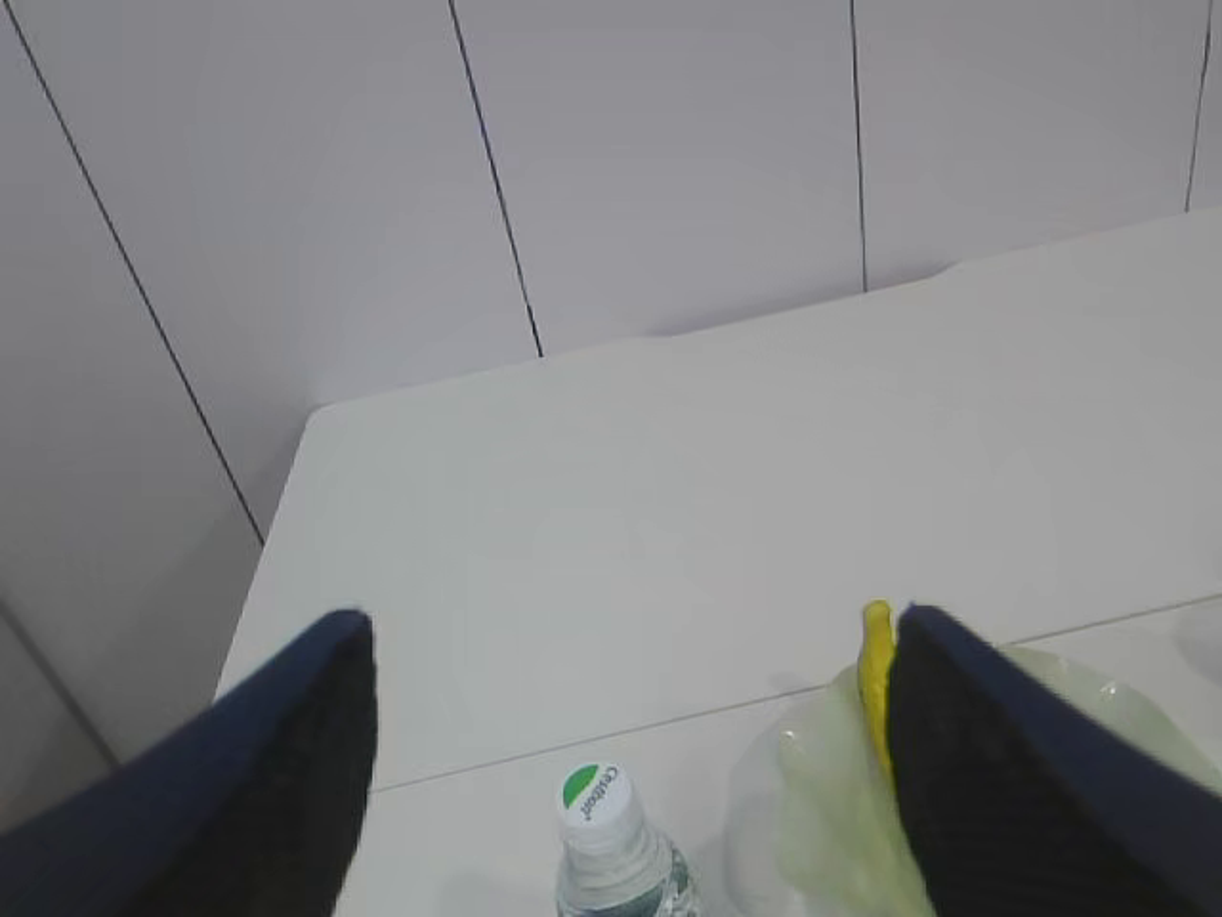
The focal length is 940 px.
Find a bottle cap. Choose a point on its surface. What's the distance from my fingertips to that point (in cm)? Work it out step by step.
Where the fingertips would meet: at (630, 675), depth ≈ 12.0 cm
Bottle cap: at (600, 807), depth ≈ 35.7 cm
Forward = object depth − fingertip depth = 35.7 − 12.0 = 23.7 cm
Right of the fingertips ≈ -0.7 cm
Down from the fingertips ≈ 11.2 cm
Straight-line distance = √(forward² + right² + down²) = √(23.7² + (-0.7)² + 11.2²) = 26.2 cm
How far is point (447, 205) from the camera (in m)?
1.011
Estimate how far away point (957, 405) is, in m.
0.879
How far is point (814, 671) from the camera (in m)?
0.635
